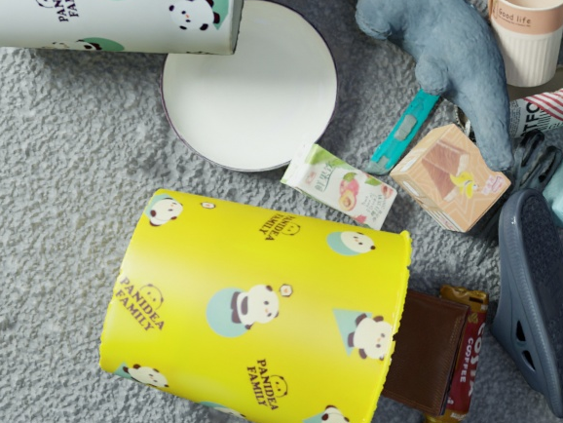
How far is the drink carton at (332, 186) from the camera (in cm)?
97.9
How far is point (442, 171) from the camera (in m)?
0.96
